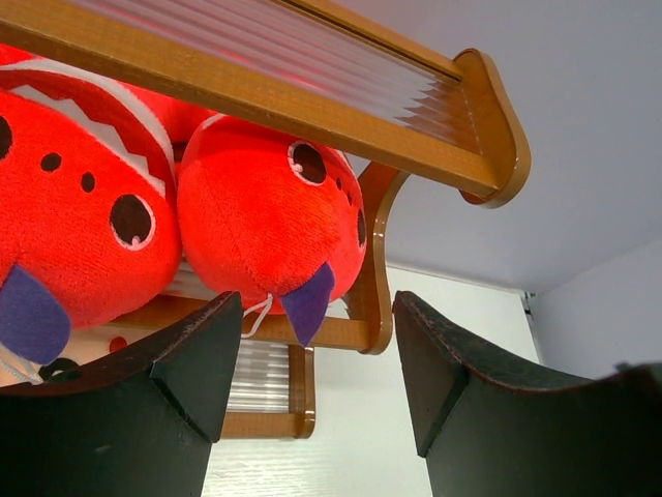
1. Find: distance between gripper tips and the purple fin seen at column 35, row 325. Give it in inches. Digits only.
4.0
